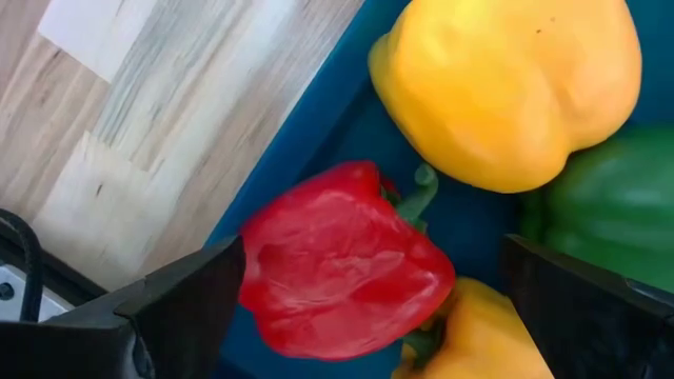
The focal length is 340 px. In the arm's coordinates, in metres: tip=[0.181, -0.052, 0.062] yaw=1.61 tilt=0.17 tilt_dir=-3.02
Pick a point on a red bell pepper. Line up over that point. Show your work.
Red bell pepper: pixel (337, 276)
Going straight down, the gripper lands at: (370, 244)
Error right in the picture ≈ -0.011 m
Error up in the picture ≈ -0.012 m
Picture right, in the arm's axes = (cos(yaw), sin(yaw)) = (cos(1.61), sin(1.61)) = (-0.039, 0.999)
Picture up, in the arm's axes = (-sin(yaw), cos(yaw)) = (-0.999, -0.039)
Move = error right × picture right + error up × picture up = -0.011 × (-0.039, 0.999) + (-0.012) × (-0.999, -0.039) = (0.012, -0.011) m
Target = tip + move = (0.181, -0.052) + (0.012, -0.011) = (0.193, -0.063) m
Length of the move = √(0.012² + (-0.011)²) = 0.016 m
Lined up already (within 0.02 m)? 0.016 < 0.02, so yes
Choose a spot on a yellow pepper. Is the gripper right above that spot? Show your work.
Yellow pepper: pixel (506, 90)
Going straight down, the gripper lands at: (370, 244)
Error right in the picture ≈ 0.040 m
Error up in the picture ≈ 0.050 m
Picture right, in the arm's axes = (cos(yaw), sin(yaw)) = (cos(1.61), sin(1.61)) = (-0.039, 0.999)
Picture up, in the arm's axes = (-sin(yaw), cos(yaw)) = (-0.999, -0.039)
Move = error right × picture right + error up × picture up = 0.040 × (-0.039, 0.999) + 0.050 × (-0.999, -0.039) = (-0.052, 0.038) m
Target = tip + move = (0.181, -0.052) + (-0.052, 0.038) = (0.129, -0.014) m
Length of the move = √((-0.052)² + 0.038²) = 0.064 m
Lined up (within 0.02 m)? 0.064 ≥ 0.02, so no
